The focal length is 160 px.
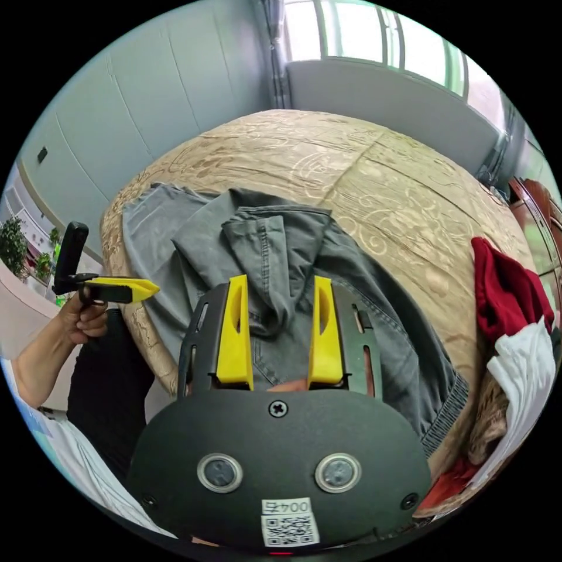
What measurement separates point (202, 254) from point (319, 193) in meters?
0.311

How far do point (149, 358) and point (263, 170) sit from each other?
1.871 ft

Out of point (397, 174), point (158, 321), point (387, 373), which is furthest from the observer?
point (397, 174)

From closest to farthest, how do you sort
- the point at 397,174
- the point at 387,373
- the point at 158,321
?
the point at 387,373, the point at 158,321, the point at 397,174

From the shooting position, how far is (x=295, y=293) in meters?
0.242

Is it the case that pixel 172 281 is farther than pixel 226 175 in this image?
No

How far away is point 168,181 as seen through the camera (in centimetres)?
51.1

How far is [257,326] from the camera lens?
22.7cm

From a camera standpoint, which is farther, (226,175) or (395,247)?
(226,175)

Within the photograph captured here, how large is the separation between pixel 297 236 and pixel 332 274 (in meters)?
0.088

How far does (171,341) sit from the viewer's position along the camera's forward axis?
0.753 ft

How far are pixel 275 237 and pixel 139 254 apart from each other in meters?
0.379

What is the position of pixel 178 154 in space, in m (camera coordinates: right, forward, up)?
(-0.607, 0.646, 0.761)

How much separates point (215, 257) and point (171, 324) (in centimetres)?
14.4

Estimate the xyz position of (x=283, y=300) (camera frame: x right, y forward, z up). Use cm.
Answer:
(0.1, 23.0, -2.0)

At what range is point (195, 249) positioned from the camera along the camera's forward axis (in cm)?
27.5

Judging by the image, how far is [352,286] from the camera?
242 millimetres

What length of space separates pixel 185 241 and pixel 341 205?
35.5cm

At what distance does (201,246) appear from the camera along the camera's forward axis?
0.923 feet

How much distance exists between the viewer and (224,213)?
0.328 metres

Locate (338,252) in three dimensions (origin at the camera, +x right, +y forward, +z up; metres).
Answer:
(0.092, 0.260, 0.055)

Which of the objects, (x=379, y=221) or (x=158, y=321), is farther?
(x=379, y=221)

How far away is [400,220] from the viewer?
323 mm
